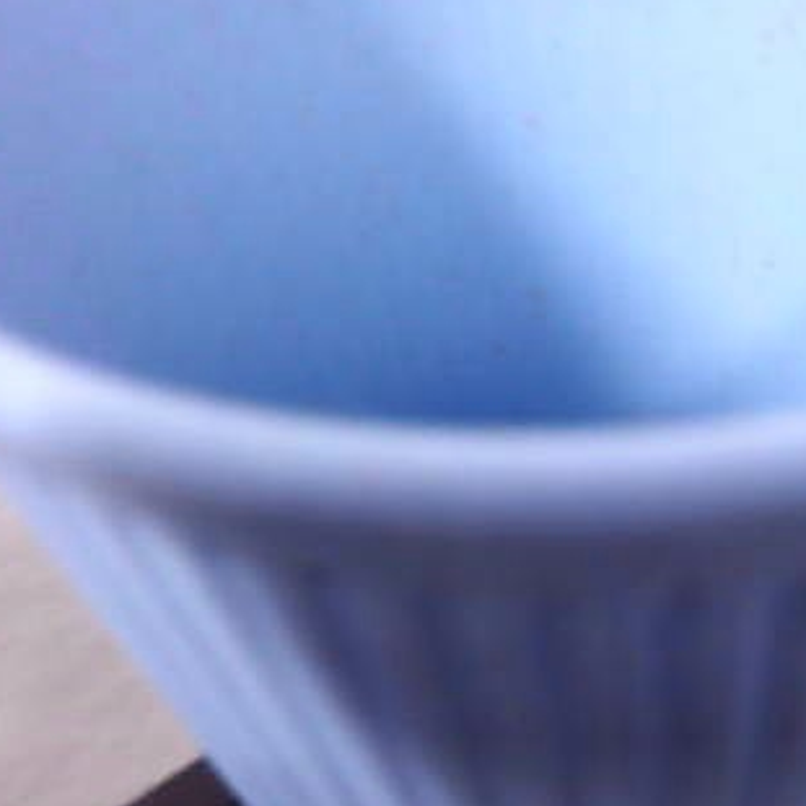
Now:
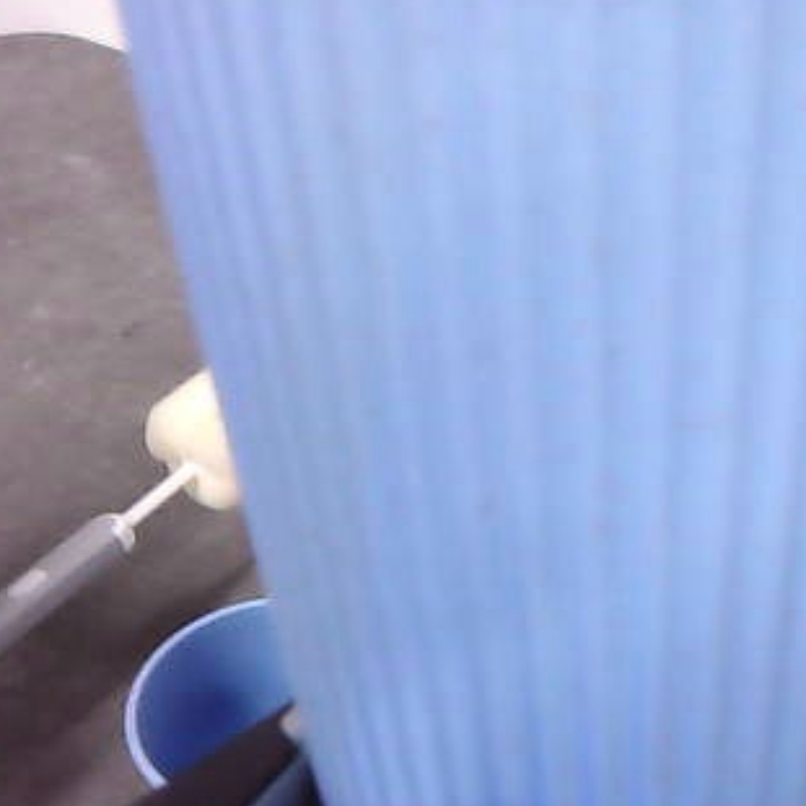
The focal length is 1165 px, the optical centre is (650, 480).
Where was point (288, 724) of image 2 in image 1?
on the gripper
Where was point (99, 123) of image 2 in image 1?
out of view
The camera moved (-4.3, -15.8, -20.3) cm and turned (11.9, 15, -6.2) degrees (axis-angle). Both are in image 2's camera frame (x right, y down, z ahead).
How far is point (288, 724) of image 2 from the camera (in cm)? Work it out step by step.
In image 1: it moves with the camera, so can't triangulate
Depth by eye ≈ 10.3 cm
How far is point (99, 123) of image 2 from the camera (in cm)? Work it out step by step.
In image 1: out of view, so can't triangulate
Depth by eye ≈ 80.6 cm
